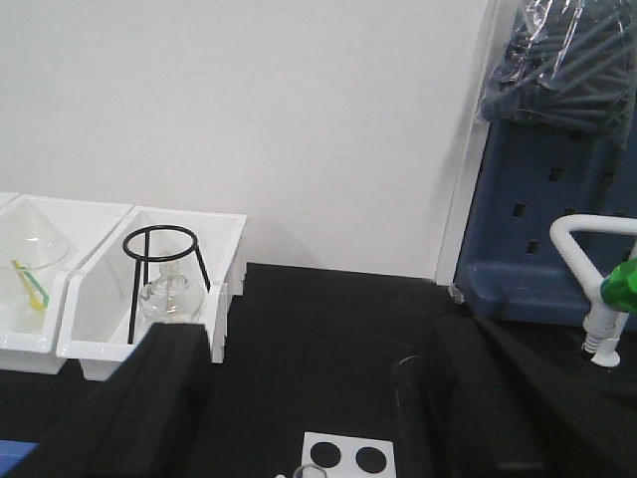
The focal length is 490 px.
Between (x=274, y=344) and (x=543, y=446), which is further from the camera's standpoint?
(x=274, y=344)

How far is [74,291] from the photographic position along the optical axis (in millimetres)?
510

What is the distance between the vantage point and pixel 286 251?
0.771 metres

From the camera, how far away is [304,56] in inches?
25.16

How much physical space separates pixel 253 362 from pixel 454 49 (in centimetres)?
46.0

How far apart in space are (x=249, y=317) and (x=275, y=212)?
16.6 cm

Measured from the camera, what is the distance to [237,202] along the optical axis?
73.6cm

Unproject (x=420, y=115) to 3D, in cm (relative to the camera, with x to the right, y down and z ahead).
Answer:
(13.9, -14.7, 66.5)

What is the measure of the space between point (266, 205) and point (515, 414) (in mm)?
669

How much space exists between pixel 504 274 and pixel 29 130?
70.2cm

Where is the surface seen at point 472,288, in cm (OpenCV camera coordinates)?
(21.3, 8.8, 68.1)

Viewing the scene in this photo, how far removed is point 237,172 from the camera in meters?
0.715

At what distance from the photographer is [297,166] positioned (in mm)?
707

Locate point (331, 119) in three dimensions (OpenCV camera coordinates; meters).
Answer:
(0.020, -0.144, 0.674)

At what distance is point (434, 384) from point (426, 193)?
631 millimetres

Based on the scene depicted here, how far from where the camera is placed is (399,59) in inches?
25.01

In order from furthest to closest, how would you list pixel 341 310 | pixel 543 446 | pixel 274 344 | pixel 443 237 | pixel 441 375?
pixel 443 237 > pixel 341 310 > pixel 274 344 > pixel 441 375 > pixel 543 446

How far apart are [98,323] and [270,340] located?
0.655ft

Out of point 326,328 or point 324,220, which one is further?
point 324,220

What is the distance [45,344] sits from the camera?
0.500m

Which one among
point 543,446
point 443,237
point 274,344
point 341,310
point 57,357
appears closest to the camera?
point 543,446

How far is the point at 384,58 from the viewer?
2.085ft
